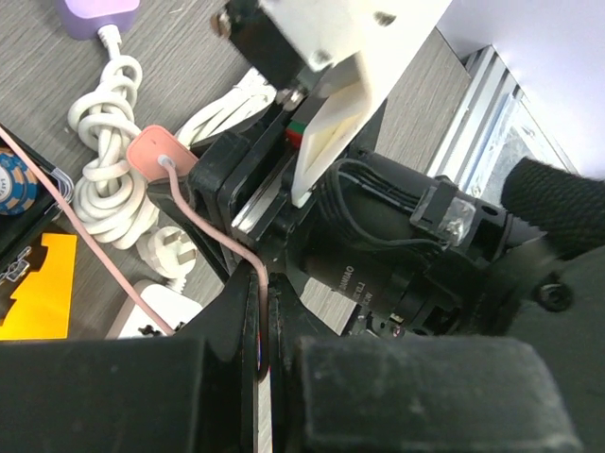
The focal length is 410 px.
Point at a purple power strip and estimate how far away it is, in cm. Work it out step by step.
Position in the image: (81, 27)
Edges: (61, 20), (132, 20)
Size in the image = 132 - 61 = 71 px
Real size ≈ 4.6 cm
Distance = focal length × real size / size in the image = 410 × 4.6 / 71 = 26.6 cm
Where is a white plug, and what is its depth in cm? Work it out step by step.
Position in the image: (167, 249)
Edges: (150, 232), (188, 272)
Size in the image = √((188 - 150)² + (272 - 232)²) = 55 px
Real size ≈ 3.7 cm
Distance = focal length × real size / size in the image = 410 × 3.7 / 55 = 27.6 cm
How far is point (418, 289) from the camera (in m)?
0.14
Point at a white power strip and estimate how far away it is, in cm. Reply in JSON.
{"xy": [173, 306], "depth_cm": 28.3}
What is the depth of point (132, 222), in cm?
26.4
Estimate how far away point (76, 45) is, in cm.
28.7
